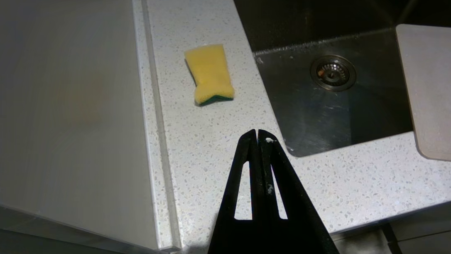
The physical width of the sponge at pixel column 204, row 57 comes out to 4.9 centimeters.
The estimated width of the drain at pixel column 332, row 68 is 11.8 centimeters.
